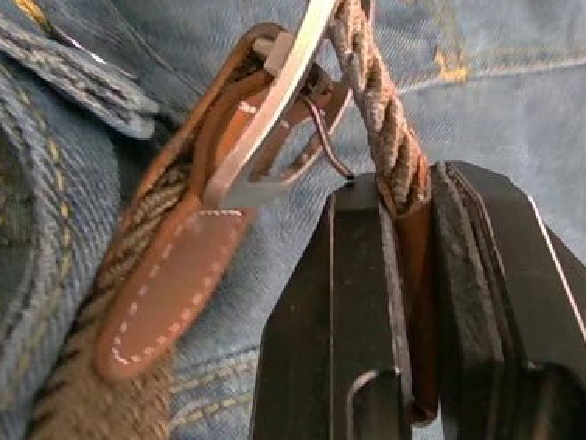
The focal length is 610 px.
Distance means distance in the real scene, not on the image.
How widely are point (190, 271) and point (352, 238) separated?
3.1cm

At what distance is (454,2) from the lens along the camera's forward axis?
0.668 feet

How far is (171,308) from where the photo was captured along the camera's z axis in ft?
0.309

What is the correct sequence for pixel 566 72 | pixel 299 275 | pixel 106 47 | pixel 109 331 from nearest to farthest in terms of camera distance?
pixel 299 275, pixel 109 331, pixel 106 47, pixel 566 72

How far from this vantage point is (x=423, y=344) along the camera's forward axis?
0.073m

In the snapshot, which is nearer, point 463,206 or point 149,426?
point 463,206

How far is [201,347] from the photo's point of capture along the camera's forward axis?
12.6 centimetres

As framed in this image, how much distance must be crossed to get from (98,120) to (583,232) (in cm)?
19.3

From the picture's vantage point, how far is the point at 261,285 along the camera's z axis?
13.6 cm

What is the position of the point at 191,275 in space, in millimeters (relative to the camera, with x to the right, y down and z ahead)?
(-15, 8, 95)

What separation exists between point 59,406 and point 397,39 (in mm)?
139

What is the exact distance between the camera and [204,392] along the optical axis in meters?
0.125

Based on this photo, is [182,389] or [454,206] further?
[182,389]

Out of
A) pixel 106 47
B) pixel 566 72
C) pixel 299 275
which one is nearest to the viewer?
pixel 299 275

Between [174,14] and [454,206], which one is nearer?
[454,206]

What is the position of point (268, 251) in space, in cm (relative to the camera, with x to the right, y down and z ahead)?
(-0.5, 0.7, 13.9)

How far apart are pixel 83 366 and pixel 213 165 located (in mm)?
33

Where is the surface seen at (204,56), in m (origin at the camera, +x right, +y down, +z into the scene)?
(-0.020, -0.037, 0.140)

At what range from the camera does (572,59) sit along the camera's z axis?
0.232 metres

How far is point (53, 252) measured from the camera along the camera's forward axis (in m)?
0.095

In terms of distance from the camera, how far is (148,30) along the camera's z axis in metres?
0.133

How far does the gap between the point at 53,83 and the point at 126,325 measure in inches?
1.65
